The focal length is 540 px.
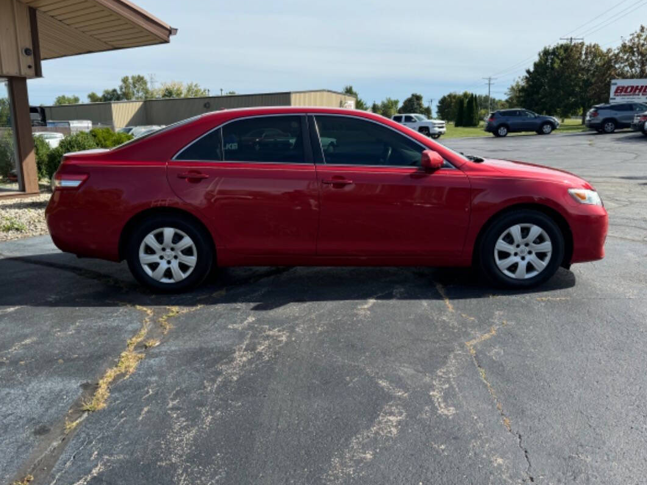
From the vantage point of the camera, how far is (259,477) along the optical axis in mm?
2415

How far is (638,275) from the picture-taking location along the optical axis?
211 inches

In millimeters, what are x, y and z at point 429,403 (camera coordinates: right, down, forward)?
(589, 894, 3025)

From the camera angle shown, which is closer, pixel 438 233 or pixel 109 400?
pixel 109 400

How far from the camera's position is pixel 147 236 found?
4.68m

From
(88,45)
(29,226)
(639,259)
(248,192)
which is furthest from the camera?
(88,45)

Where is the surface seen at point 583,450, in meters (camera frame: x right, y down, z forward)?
(1.24, 1.00, 2.62)

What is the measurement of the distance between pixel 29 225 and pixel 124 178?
14.6 ft

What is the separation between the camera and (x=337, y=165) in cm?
470

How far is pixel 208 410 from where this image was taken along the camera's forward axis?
2934mm

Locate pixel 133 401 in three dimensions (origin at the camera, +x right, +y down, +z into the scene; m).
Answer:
(-1.08, 0.90, 3.03)

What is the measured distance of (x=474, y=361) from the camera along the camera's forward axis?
139 inches

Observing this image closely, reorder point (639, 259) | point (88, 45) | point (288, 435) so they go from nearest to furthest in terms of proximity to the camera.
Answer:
point (288, 435) → point (639, 259) → point (88, 45)

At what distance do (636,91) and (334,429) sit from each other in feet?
154

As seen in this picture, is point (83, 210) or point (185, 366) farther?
point (83, 210)

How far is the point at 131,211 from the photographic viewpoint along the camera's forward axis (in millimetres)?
4631

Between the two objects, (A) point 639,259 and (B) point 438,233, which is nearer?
(B) point 438,233

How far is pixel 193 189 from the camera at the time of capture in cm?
462

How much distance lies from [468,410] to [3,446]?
2.38 metres

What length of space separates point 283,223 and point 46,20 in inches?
343

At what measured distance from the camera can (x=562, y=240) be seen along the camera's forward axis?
4853mm

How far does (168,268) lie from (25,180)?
710cm

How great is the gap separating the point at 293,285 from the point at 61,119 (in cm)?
6320
